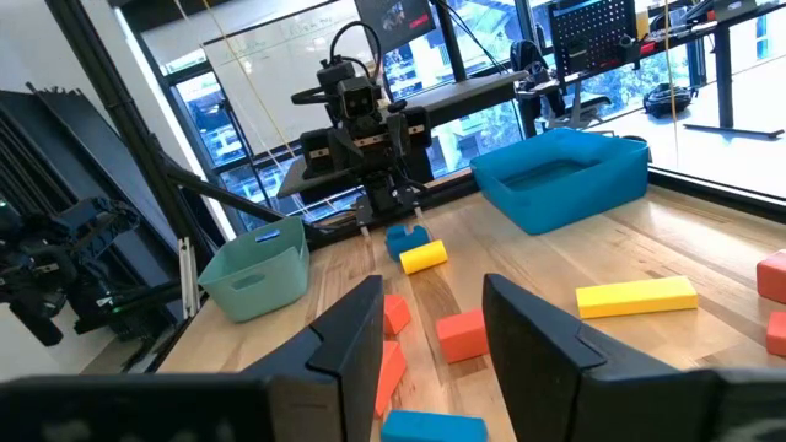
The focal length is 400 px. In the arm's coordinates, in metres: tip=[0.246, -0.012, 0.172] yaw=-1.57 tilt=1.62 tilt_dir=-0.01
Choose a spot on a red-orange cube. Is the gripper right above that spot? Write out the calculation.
Red-orange cube: at (459, 327)
Where the gripper would land: below the picture
Error right in the picture ≈ -0.006 m
Error up in the picture ≈ 0.213 m
Picture right, in the arm's axes = (cos(yaw), sin(yaw)) = (cos(-1.57), sin(-1.57)) = (0.001, -1.000)
Picture up, in the arm's axes = (-sin(yaw), cos(yaw)) = (1.000, 0.001)
Move = error right × picture right + error up × picture up = -0.006 × (0.001, -1.000) + 0.213 × (1.000, 0.001) = (0.213, 0.006) m
Goal = tip + move = (0.246, -0.012) + (0.213, 0.006) = (0.459, -0.006) m
Distance to move = √(0.213² + 0.006²) = 0.213 m
Lined up (within 0.02 m)? 0.213 ≥ 0.02, so no
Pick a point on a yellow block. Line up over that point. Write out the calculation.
Yellow block: at (667, 294)
Where the gripper would land: below the picture
Error right in the picture ≈ 0.169 m
Error up in the picture ≈ 0.200 m
Picture right, in the arm's axes = (cos(yaw), sin(yaw)) = (cos(-1.57), sin(-1.57)) = (0.001, -1.000)
Picture up, in the arm's axes = (-sin(yaw), cos(yaw)) = (1.000, 0.001)
Move = error right × picture right + error up × picture up = 0.169 × (0.001, -1.000) + 0.200 × (1.000, 0.001) = (0.200, -0.169) m
Goal = tip + move = (0.246, -0.012) + (0.200, -0.169) = (0.446, -0.181) m
Distance to move = √(0.200² + (-0.169)²) = 0.262 m
Lined up before moving (within 0.02 m)? 0.262 ≥ 0.02, so no
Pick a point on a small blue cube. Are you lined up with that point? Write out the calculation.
Small blue cube: at (410, 425)
Where the gripper would land: below the picture
Error right in the picture ≈ -0.060 m
Error up in the picture ≈ 0.135 m
Picture right, in the arm's axes = (cos(yaw), sin(yaw)) = (cos(-1.57), sin(-1.57)) = (0.001, -1.000)
Picture up, in the arm's axes = (-sin(yaw), cos(yaw)) = (1.000, 0.001)
Move = error right × picture right + error up × picture up = -0.060 × (0.001, -1.000) + 0.135 × (1.000, 0.001) = (0.135, 0.060) m
Goal = tip + move = (0.246, -0.012) + (0.135, 0.060) = (0.381, 0.048) m
Distance to move = √(0.135² + 0.060²) = 0.148 m
Lined up (within 0.02 m)? 0.148 ≥ 0.02, so no
